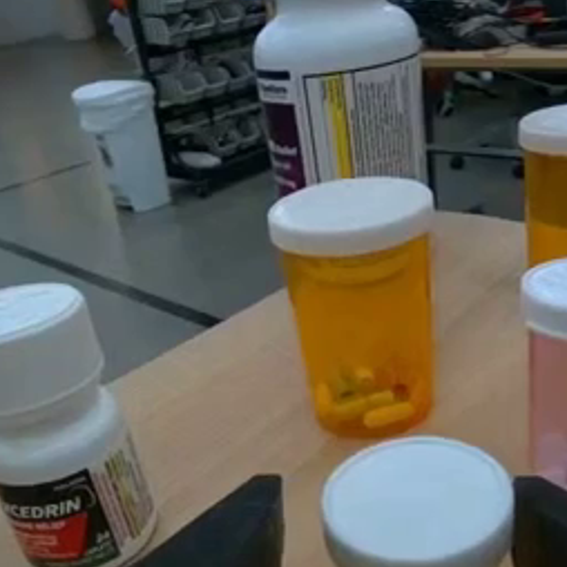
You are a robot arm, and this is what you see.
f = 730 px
Check whether the width of the orange vial near x=349, y=226 is under 2 in. yes
Which one is less deep in the scene, the small white bottle near x=16, y=349 or the orange vial near x=349, y=226? the small white bottle
distance the small white bottle near x=16, y=349 and the orange vial near x=349, y=226
(Unit: inches) 3.3 in
